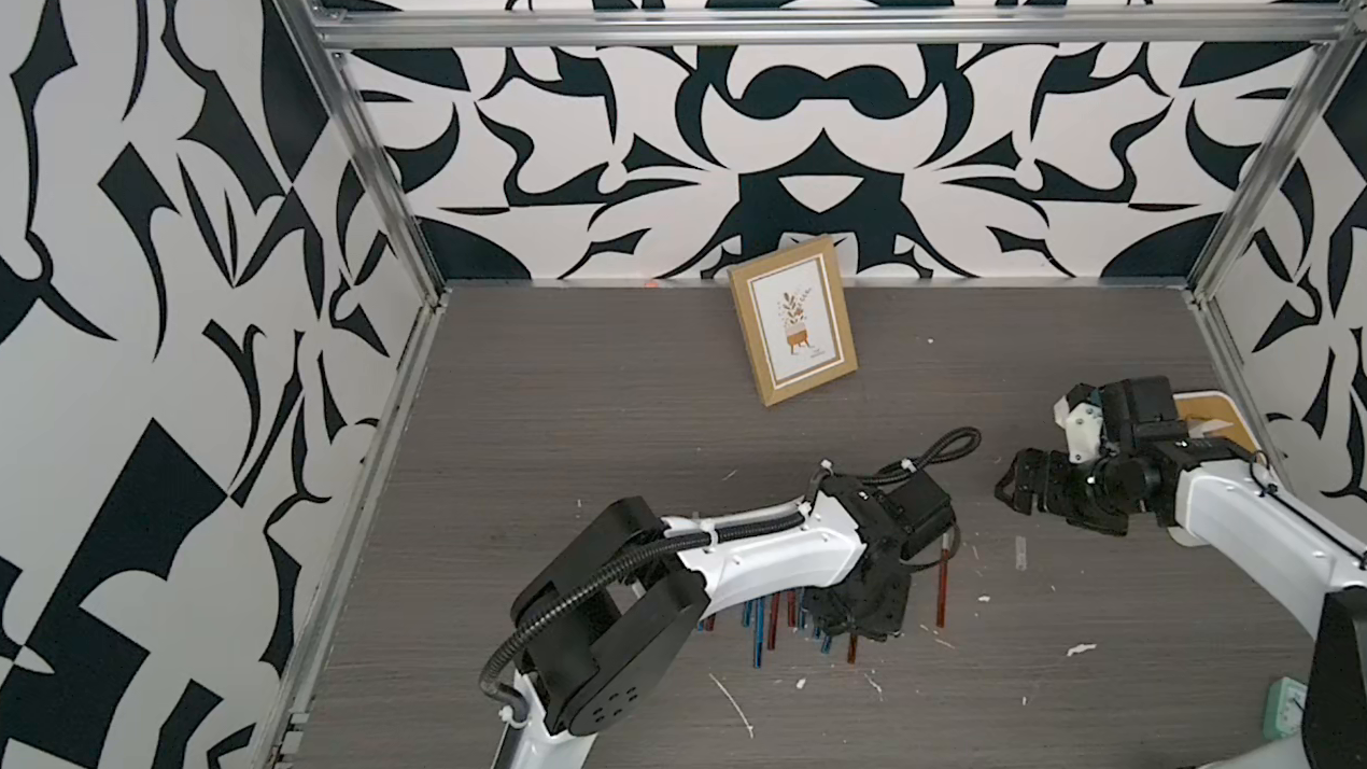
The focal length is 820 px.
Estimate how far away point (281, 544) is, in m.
0.915
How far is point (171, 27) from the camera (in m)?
0.745
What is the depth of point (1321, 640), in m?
0.478
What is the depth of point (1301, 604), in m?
0.522
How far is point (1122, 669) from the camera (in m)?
0.877
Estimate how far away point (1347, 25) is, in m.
0.928
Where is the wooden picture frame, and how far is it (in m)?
(790, 304), 1.058 m
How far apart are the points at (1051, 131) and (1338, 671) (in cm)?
78.0
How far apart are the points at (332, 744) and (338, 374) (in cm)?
43.6
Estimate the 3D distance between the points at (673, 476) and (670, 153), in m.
0.432
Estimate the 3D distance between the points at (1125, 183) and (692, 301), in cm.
64.5
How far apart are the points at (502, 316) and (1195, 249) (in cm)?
105.6
